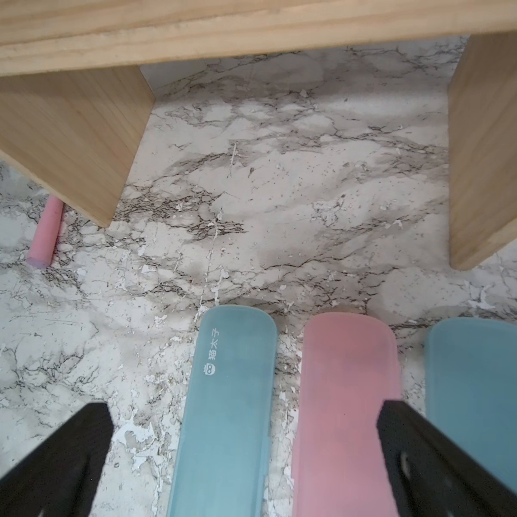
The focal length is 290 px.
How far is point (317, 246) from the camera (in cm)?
29.3
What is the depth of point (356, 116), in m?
0.33
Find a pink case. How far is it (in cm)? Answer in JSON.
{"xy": [350, 375], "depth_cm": 23.1}
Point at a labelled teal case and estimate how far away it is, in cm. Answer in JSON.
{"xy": [221, 469], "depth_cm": 23.6}
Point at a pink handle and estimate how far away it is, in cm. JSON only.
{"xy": [40, 257], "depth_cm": 35.2}
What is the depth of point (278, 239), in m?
0.31
